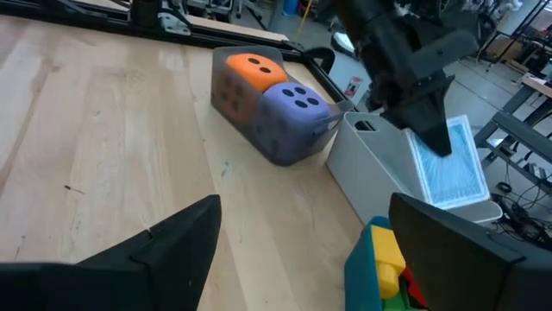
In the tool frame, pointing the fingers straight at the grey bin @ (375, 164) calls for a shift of 10.3 cm to the right and 6.6 cm down.
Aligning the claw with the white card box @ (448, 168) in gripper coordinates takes 16.8 cm to the right and 5.7 cm down.
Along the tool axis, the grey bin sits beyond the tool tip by 20.4 cm.
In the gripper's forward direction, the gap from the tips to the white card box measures 17.1 cm.
